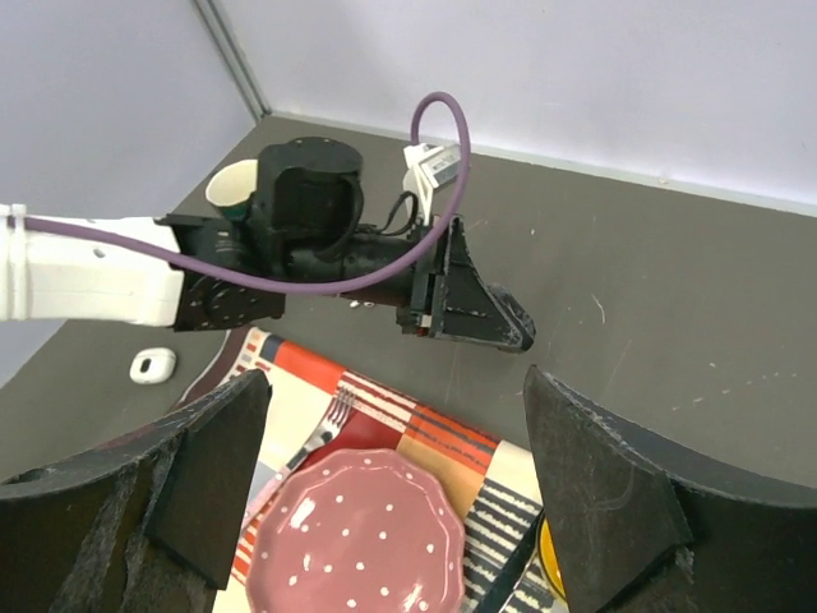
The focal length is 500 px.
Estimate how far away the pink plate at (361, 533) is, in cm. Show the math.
Real span ≈ 19.2 cm
Opposite edges: (258, 531), (464, 531)
Apparent span = 464 - 258 = 206 px
Depth = focal length * real span / apparent span = 500 * 19.2 / 206 = 46.6 cm
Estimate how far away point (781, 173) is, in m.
0.571
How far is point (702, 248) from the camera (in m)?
0.565
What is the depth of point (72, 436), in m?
0.597
